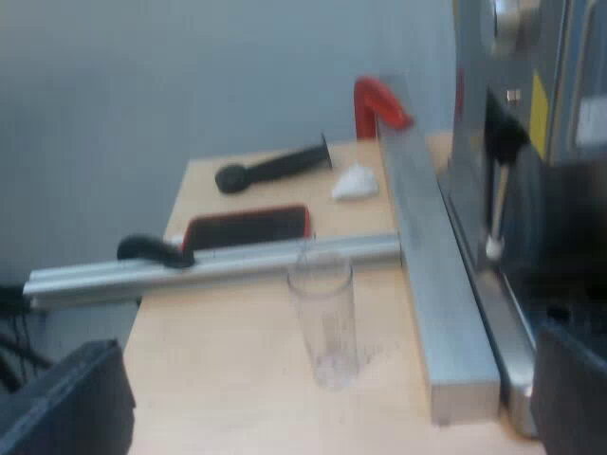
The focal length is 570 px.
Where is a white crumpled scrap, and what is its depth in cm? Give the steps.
Location: (356, 182)
Opposite edges: (337, 181), (377, 181)
Size in pixels = 377 - 337 = 40 px
True size ≈ 5.0 cm
Distance = focal length × true size / size in pixels = 570 × 5.0 / 40 = 71.2 cm
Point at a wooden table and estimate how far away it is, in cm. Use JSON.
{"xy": [218, 379], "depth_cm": 51.8}
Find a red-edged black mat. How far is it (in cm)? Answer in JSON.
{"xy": [248, 226], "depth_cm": 66.9}
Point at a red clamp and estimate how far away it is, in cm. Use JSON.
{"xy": [379, 102], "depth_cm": 73.1}
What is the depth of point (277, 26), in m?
1.19
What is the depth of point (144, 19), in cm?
117.1
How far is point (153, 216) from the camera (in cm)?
146.1
